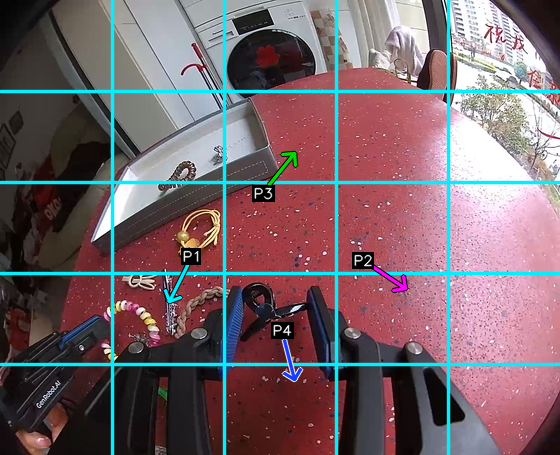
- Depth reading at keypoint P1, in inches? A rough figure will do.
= 7
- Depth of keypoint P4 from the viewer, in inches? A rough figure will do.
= 5
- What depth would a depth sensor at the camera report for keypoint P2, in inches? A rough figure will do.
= 5
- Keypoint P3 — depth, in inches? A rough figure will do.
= 9
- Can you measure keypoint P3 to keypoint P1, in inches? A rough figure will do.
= 8
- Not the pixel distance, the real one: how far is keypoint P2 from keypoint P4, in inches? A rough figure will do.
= 4
